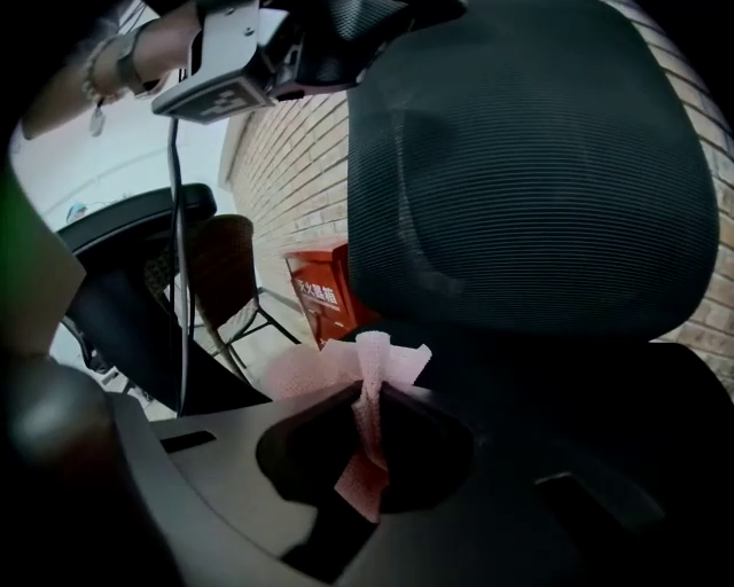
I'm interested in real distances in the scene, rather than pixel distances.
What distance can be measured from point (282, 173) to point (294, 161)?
5.79 inches

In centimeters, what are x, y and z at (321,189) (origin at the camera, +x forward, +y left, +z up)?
(58.6, 18.5, 40.0)

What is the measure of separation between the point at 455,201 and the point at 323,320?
50.7 centimetres

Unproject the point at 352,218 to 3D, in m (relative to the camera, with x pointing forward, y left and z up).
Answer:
(0.164, 0.018, 0.076)

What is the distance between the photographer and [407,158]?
11.5cm

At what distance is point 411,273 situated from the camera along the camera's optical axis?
157 mm

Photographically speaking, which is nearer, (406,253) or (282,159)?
(406,253)

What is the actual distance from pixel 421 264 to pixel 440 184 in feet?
0.22

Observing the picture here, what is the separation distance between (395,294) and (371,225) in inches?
2.90

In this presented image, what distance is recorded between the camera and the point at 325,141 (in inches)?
18.28

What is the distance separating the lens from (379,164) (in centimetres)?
13.0

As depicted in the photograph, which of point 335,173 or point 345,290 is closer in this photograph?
point 345,290

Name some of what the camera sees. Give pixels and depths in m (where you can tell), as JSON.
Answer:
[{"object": "pinkish cloth", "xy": [369, 366]}, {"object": "red box", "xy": [321, 296], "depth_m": 0.469}]

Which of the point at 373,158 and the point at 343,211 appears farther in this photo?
the point at 343,211

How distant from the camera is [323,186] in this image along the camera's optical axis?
0.57 metres

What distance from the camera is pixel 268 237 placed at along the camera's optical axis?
3.845 feet

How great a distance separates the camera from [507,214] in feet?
0.30

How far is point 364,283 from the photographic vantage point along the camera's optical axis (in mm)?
200
